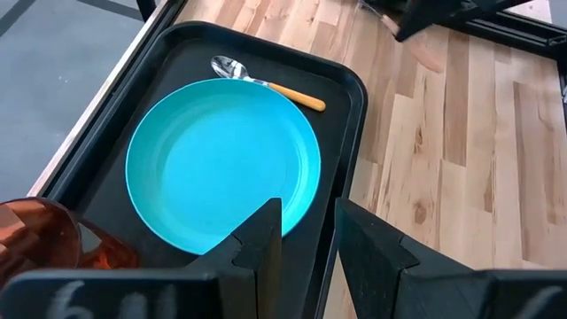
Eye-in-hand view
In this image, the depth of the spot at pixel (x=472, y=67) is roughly 54.4 centimeters.
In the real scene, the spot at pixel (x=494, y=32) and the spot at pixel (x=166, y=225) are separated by 68.9 centimeters, point to point.
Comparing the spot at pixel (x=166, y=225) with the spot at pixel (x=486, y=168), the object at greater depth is the spot at pixel (x=486, y=168).
